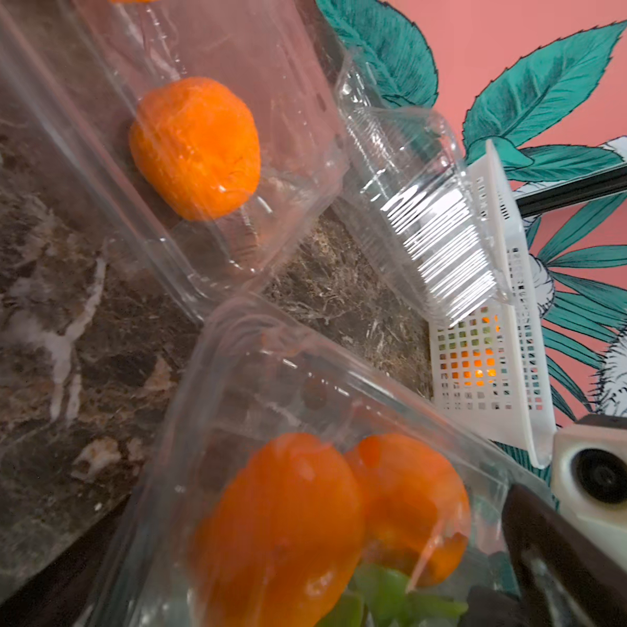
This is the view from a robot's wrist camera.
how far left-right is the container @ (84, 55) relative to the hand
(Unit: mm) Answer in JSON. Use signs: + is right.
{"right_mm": -106}
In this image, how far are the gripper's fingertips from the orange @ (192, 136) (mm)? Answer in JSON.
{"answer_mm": 135}
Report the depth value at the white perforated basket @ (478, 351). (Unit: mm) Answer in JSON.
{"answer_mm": 384}
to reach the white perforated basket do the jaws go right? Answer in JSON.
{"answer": true}
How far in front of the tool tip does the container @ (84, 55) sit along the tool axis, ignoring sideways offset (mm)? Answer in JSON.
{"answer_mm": 120}
